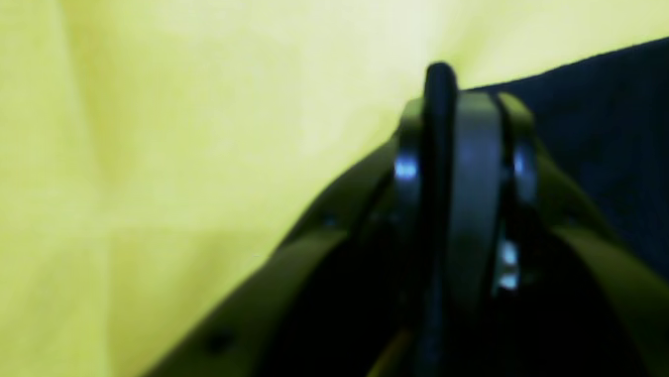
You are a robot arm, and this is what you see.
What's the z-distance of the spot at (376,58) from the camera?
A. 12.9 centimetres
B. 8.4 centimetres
A. 12.9 centimetres

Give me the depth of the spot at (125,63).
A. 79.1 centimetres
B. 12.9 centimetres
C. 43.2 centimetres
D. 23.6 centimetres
B. 12.9 centimetres

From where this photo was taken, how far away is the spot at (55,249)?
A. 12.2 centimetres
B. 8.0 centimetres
A. 12.2 centimetres

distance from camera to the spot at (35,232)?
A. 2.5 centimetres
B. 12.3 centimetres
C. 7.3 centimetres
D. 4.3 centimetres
B. 12.3 centimetres

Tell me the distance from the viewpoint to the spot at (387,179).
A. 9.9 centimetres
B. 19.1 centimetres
A. 9.9 centimetres

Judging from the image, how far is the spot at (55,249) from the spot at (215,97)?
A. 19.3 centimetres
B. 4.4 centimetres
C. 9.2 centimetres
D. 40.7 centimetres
B. 4.4 centimetres

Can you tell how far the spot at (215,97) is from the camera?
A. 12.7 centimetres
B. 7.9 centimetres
A. 12.7 centimetres

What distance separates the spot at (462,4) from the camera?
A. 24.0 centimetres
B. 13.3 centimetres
B. 13.3 centimetres

